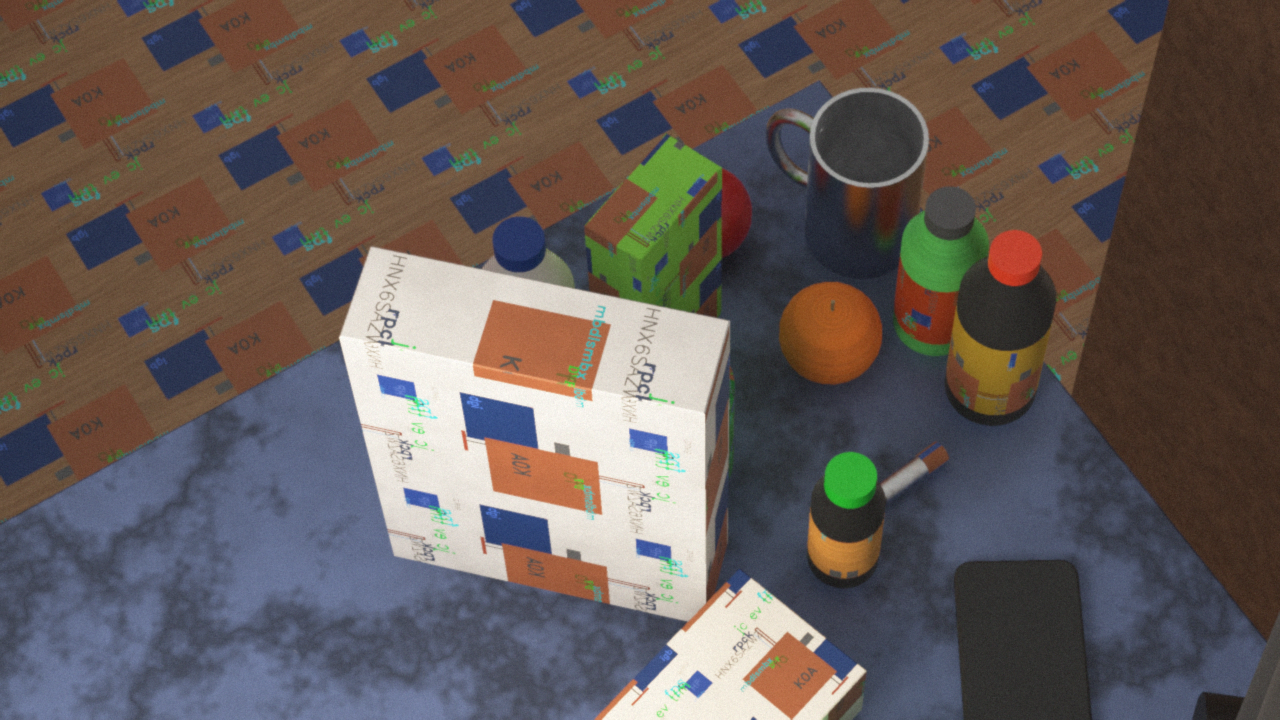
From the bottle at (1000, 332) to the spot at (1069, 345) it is 1.20 metres.
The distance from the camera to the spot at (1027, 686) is 1.61 metres.
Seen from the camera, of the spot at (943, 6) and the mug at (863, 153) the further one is the spot at (943, 6).
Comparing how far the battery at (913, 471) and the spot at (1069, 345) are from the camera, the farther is the spot at (1069, 345).
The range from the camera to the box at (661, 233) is 1.57 metres.
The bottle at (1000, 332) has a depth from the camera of 1.60 metres.
